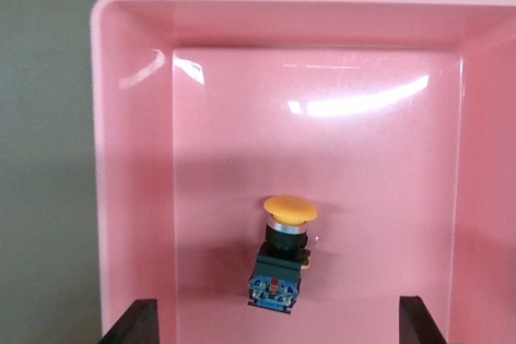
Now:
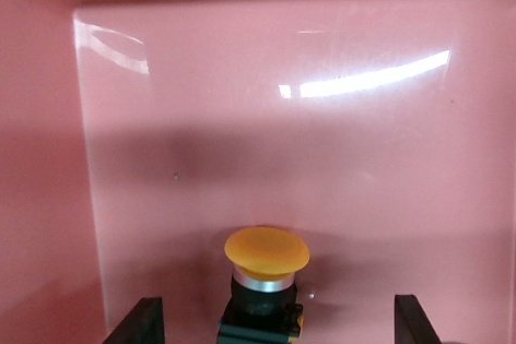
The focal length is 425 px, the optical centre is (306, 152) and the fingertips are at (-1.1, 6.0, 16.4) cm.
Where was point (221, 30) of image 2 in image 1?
[266, 67]
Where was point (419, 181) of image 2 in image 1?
[391, 172]
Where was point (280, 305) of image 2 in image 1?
[297, 244]
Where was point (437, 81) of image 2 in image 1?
[405, 107]
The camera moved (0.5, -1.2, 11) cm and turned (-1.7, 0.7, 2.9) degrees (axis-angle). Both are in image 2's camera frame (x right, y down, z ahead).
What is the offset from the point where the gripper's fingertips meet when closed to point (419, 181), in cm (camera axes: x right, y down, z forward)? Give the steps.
In image 1: (391, 172)
Lens distortion: small
Without the rotation = (391, 172) rotated by (1.7, -0.7, -2.9) degrees = (386, 155)
Disparity in x = 386 - 419 = -33 px
Pixels from centre = 386 - 306 = 80 px
Depth = (focal length * move right - pixels from centre * move ahead) / disparity = (425 * 0.5 - 80 * 11) / (-33) = (212.5 - 880) / (-33) = -667.5 / (-33) = 20.2 cm
Right of the camera = (x - centre x) * depth / focal length = (419 - 306) * 20.2 / 425 = 5.4 cm
Down from the camera = (y - centre y) * depth / focal length = (181 - 152) * 20.2 / 425 = 1.4 cm
From the fingertips = (right, down, depth) - fingertips = (5.4, 1.4, 20.2) - (-1.1, 6.0, 16.4) = (6.5, -4.6, 3.8) cm
Would closing now pinch that exact spot? no
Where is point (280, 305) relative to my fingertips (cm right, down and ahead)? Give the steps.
In image 1: (297, 244)
Lens distortion: small
Without the rotation = (297, 244) rotated by (1.7, -0.7, -2.9) degrees = (296, 231)
Disparity in y = 231 - 305 = -74 px
Pixels from centre = 231 - 152 = 79 px
Depth = (focal length * move down - pixels from centre * move ahead) / disparity = (425 * (-1.2) - 79 * 11) / (-74) = (-510 - 869) / (-74) = -1379 / (-74) = 18.6 cm
Right of the camera = (x - centre x) * depth / focal length = (280 - 306) * 18.6 / 425 = -1.1 cm
Down from the camera = (y - centre y) * depth / focal length = (305 - 152) * 18.6 / 425 = 6.7 cm
From the fingertips = (right, down, depth) - fingertips = (-1.1, 6.7, 18.6) - (-1.1, 6.0, 16.4) = (0.0, 0.7, 2.2) cm
Would closing now pinch that exact spot? no
